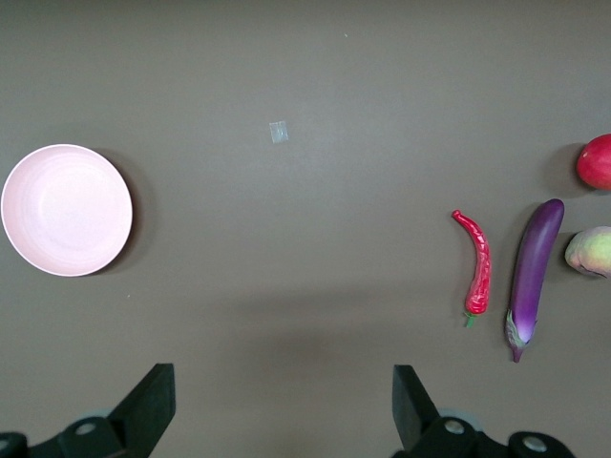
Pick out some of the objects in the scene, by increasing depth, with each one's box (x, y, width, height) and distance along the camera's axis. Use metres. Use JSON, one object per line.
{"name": "green peach", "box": [565, 226, 46, 52], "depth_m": 0.499}
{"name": "purple eggplant", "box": [506, 198, 58, 165], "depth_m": 0.522}
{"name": "red chili pepper", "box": [452, 210, 40, 117], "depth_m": 0.544}
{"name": "clear tape piece", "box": [269, 121, 19, 23], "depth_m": 0.559}
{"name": "pink plate", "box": [1, 144, 132, 133], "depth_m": 0.573}

